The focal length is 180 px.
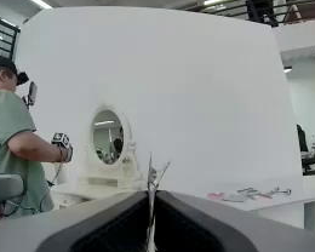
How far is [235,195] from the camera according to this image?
3.663ft

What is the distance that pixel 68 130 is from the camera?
85.47 inches

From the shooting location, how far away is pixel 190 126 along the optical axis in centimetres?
159.6

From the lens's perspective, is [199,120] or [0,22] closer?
[199,120]

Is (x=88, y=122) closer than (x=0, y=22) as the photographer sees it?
Yes

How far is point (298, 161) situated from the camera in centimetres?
124.9

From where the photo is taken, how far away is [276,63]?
1.33m

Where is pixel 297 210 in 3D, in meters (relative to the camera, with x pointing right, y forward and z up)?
(1.116, 1.215, -0.698)

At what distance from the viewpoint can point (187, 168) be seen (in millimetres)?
1588

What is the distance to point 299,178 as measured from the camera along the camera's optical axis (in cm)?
115.0

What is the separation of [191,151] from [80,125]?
4.398ft

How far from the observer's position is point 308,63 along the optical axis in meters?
3.41

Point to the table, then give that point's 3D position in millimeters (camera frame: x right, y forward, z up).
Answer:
(307, 193), at (853, 863, -403)

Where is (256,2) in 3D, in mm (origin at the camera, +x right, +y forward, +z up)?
(1907, 2797, 2310)

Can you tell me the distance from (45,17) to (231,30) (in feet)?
10.27

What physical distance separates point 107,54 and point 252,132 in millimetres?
1738

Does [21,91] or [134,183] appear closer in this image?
[134,183]

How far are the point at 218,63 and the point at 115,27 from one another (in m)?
1.31
